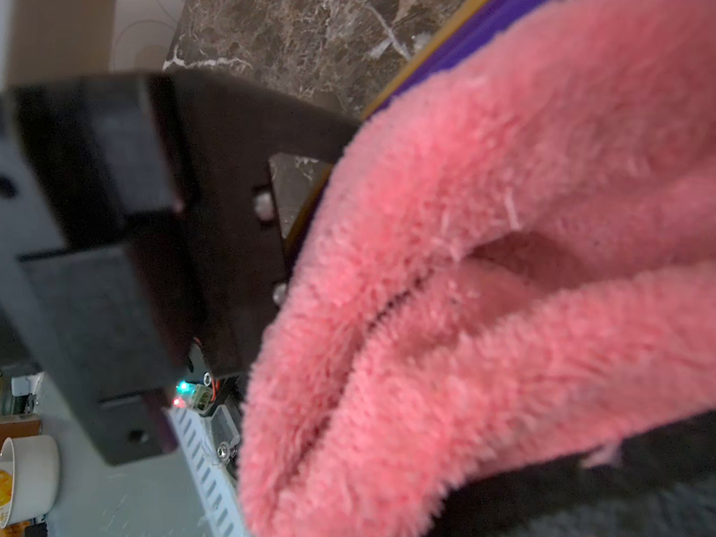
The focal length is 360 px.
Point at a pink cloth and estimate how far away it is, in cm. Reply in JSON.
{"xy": [439, 357], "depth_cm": 6.2}
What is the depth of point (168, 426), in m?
0.08
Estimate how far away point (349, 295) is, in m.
0.07
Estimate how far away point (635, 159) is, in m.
0.06
